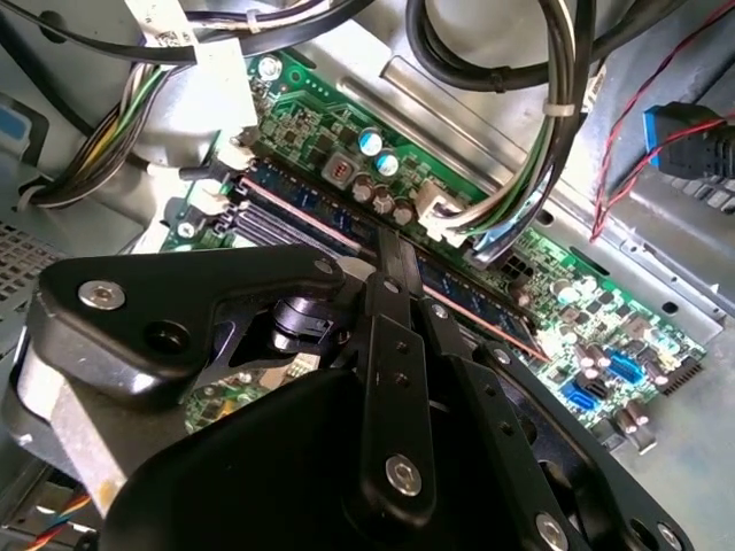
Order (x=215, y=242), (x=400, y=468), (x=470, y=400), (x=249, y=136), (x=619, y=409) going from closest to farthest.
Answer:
(x=400, y=468), (x=470, y=400), (x=249, y=136), (x=215, y=242), (x=619, y=409)

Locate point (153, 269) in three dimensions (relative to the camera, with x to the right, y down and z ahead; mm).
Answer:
(-38, -1, 82)

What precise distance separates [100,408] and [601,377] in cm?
22.4

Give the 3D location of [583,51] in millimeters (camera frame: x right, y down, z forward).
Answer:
(60, -61, 123)

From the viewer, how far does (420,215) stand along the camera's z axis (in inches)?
6.33

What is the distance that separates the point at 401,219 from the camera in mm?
172

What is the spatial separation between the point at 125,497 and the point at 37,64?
0.18 meters

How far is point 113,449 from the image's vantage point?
60 mm

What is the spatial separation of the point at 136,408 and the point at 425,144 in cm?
14.5

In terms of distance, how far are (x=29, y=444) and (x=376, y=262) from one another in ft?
0.31

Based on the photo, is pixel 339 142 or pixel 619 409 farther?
pixel 619 409

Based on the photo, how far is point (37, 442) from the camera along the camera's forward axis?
7.3 centimetres

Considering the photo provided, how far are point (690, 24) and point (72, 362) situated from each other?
209 millimetres

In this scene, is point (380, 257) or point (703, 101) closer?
point (380, 257)

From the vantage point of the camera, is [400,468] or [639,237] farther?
[639,237]

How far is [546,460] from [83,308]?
94 mm

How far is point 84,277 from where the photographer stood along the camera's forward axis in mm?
72

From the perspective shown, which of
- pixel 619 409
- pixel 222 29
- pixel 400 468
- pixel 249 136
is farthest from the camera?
pixel 619 409

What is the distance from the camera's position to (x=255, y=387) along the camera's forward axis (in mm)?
224

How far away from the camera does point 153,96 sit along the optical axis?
15.6 centimetres

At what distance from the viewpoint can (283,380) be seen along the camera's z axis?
0.22 meters

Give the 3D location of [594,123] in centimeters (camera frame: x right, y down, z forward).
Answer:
(9.1, -6.0, 18.0)

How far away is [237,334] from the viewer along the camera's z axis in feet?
0.32
